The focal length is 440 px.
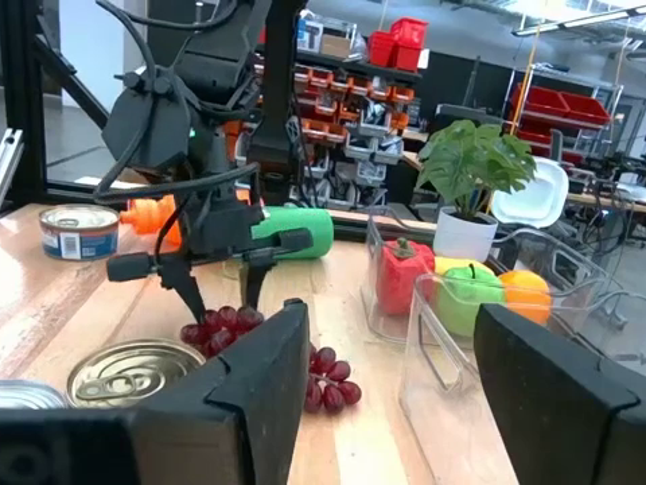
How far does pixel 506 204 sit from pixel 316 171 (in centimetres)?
101.9

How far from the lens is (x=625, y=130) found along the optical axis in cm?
463.2

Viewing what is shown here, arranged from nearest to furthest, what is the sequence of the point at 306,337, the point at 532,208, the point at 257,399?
the point at 257,399 → the point at 306,337 → the point at 532,208

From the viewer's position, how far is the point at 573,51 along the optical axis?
4503 mm

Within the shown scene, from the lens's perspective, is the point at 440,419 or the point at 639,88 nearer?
the point at 440,419

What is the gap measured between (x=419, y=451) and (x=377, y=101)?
6.801ft

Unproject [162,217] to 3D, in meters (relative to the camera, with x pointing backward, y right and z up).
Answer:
(-0.598, -0.215, 0.033)

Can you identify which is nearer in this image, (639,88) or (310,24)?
(310,24)

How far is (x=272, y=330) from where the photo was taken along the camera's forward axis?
88 millimetres

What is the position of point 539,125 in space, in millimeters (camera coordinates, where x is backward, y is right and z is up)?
(-3498, 1788, 963)

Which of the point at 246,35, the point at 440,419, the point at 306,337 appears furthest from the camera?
the point at 246,35

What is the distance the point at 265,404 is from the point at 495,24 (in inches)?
205.49

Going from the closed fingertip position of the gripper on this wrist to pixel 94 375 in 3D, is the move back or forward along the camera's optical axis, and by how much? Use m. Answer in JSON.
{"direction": "forward", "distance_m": 0.183}

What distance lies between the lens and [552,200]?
2.15 m

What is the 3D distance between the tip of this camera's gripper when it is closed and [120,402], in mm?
231

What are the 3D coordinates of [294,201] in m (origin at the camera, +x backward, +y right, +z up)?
(-0.738, -0.047, 0.069)

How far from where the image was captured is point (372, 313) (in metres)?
0.49

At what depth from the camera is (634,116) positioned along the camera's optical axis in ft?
15.07

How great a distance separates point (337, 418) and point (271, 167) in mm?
444

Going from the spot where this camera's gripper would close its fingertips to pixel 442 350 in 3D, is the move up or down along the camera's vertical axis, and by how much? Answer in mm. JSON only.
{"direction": "down", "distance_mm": 55}

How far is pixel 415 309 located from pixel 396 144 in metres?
2.03

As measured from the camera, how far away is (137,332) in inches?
16.48

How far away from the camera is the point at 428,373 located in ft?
1.05

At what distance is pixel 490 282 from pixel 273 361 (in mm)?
450

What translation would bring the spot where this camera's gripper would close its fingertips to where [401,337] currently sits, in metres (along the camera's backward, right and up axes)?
(-0.359, 0.068, -0.084)

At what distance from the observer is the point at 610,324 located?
0.46 metres
